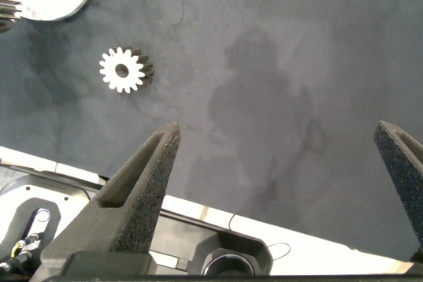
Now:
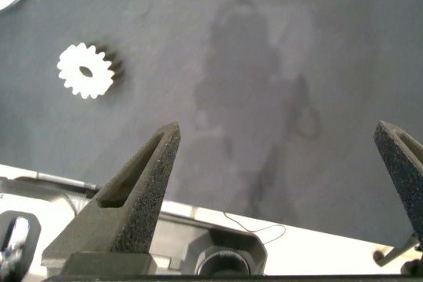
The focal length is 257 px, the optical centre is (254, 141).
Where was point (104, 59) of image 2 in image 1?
[137, 62]
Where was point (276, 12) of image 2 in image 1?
[293, 26]
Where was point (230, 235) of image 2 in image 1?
[237, 240]
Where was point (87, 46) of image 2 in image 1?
[123, 50]
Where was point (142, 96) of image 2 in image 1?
[167, 97]
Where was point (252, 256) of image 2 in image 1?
[258, 261]
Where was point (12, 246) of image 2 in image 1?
[32, 237]
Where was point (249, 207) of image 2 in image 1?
[258, 209]
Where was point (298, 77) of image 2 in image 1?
[311, 86]
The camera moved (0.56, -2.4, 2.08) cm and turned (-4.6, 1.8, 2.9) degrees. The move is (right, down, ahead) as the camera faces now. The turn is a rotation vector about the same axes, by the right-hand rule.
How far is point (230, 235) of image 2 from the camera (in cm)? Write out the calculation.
In image 1: (237, 240)
Lens distortion: small
Without the rotation = (237, 240) rotated by (4.6, -1.8, -2.9) degrees = (234, 218)
Parallax in y = 218 - 235 = -17 px
Pixels from centre = 218 - 141 = 77 px
Depth = (focal length * move down - pixels from centre * move ahead) / parallax = (257 * (-2.4) - 77 * 2.08) / (-17) = (-616.8 - 160.16) / (-17) = -776.96 / (-17) = 45.7 cm
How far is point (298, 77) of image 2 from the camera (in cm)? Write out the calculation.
In image 1: (311, 86)
Lens distortion: small
Without the rotation = (311, 86) rotated by (4.6, -1.8, -2.9) degrees = (300, 62)
Parallax in y = 62 - 77 = -15 px
Pixels from centre = 62 - 141 = -79 px
Depth = (focal length * move down - pixels from centre * move ahead) / parallax = (257 * (-2.4) - (-79) * 2.08) / (-15) = (-616.8 - (-164.32)) / (-15) = -452.48 / (-15) = 30.2 cm
